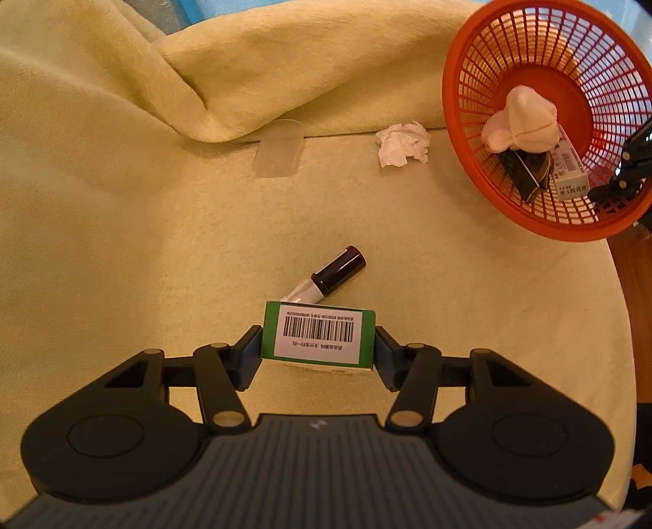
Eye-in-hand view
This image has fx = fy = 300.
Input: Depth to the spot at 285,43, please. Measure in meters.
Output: 0.244
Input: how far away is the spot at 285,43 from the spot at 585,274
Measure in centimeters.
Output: 40.2
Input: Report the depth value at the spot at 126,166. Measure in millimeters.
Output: 257
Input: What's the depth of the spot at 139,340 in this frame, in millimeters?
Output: 253
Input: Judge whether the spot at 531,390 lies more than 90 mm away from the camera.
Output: No.
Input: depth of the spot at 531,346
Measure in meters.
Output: 0.230
